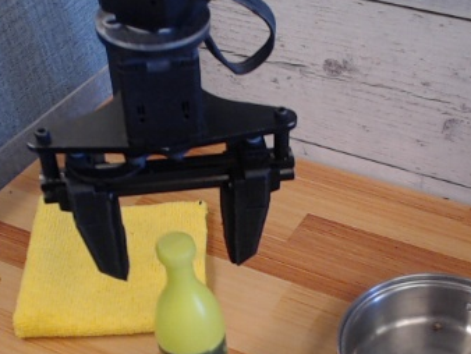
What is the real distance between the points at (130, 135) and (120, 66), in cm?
2.9
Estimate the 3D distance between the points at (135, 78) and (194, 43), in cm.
2.5
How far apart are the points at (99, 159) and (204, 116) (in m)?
0.046
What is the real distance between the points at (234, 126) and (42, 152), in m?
0.073
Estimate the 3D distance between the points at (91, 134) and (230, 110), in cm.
5.5
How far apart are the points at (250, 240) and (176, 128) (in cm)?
6.3
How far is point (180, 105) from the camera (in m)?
0.307
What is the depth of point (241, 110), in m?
0.333
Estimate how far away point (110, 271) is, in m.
0.353
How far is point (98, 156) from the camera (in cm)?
34.0
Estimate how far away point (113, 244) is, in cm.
34.2
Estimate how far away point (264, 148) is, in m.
0.334
